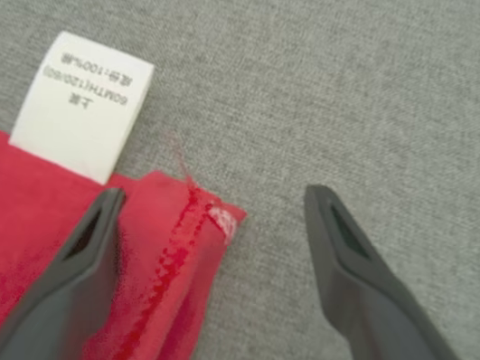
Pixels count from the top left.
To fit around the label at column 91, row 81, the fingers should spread 0.028 m.
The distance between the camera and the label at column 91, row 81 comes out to 0.114 m.
